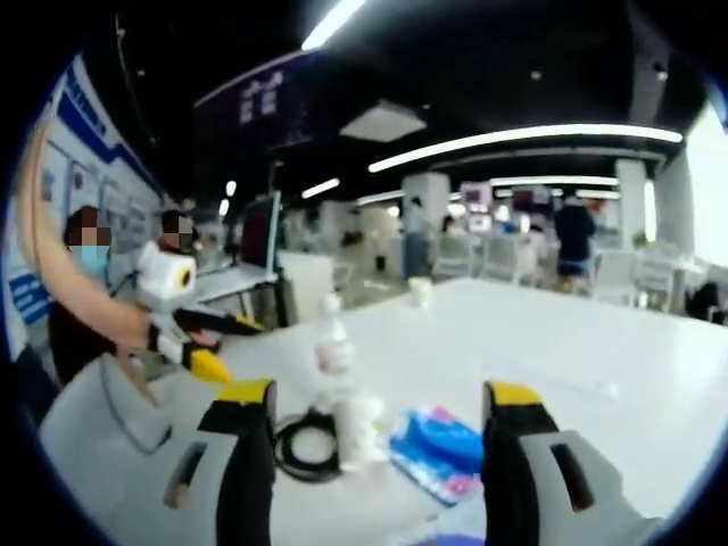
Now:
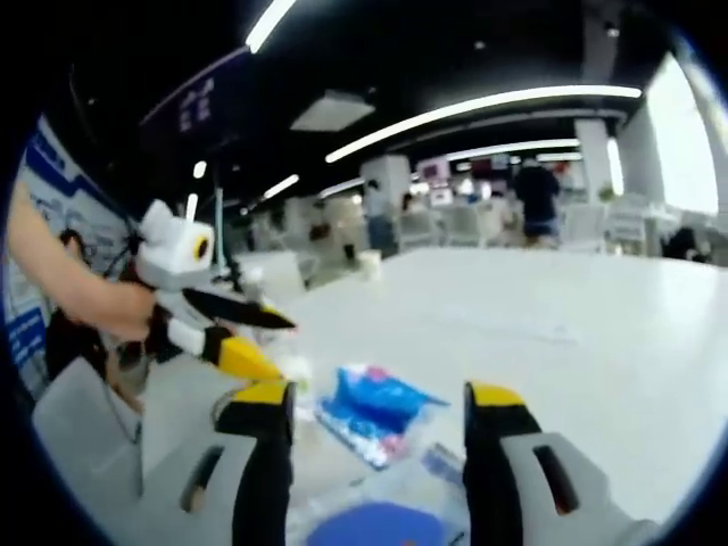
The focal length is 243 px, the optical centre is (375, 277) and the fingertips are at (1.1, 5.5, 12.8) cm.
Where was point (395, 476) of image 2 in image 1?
[464, 511]
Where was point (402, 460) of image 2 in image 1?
[469, 497]
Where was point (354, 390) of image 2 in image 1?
[424, 432]
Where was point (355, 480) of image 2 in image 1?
[429, 516]
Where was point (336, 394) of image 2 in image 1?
[406, 434]
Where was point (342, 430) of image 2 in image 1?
[413, 470]
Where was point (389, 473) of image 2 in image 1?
[459, 509]
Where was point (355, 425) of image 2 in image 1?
[425, 466]
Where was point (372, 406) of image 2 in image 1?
[441, 448]
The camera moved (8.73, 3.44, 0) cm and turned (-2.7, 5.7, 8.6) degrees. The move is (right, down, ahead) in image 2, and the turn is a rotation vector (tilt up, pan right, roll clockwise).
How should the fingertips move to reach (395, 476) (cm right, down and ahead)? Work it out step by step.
Same point in image 1: (464, 511)
Lens distortion: too large to triangulate
Depth ≈ 15.7 cm
Right of the camera ≈ 1.7 cm
Down from the camera ≈ 17.2 cm
From the fingertips = (right, down, depth) − fingertips = (1.7, 17.2, 15.7) − (1.1, 5.5, 12.8) = (0.6, 11.7, 2.9) cm
Is that point where the fingertips would close? no
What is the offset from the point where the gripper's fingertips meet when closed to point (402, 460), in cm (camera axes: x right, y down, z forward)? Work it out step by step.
Same point in image 1: (469, 497)
Lens distortion: too large to triangulate
Depth ≈ 17.2 cm
Right of the camera ≈ 2.4 cm
Down from the camera ≈ 16.4 cm
From the fingertips = (right, down, depth) − fingertips = (2.4, 16.4, 17.2) − (1.1, 5.5, 12.8) = (1.3, 10.9, 4.4) cm
Is that point where the fingertips would close? no
